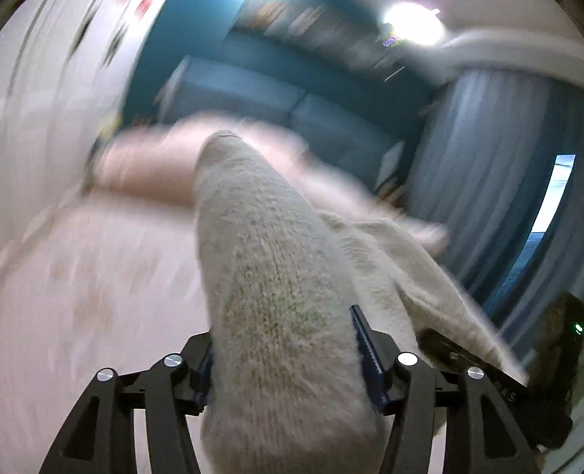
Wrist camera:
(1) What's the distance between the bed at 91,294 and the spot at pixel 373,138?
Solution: ~208.3 centimeters
